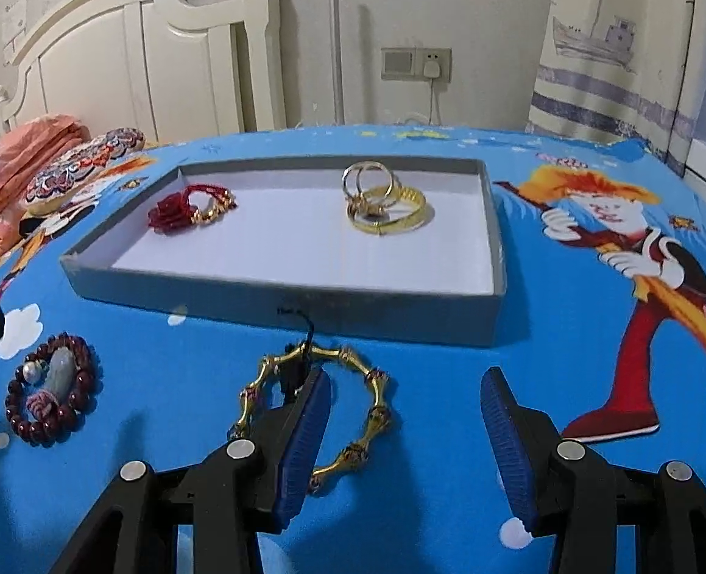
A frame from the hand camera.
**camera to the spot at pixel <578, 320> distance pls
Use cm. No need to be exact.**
17

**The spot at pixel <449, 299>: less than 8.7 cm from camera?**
no

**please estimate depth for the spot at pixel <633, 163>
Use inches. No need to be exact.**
14

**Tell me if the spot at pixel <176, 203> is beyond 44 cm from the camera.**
no

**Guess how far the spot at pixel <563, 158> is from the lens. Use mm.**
371

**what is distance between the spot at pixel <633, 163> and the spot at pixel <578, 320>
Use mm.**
353

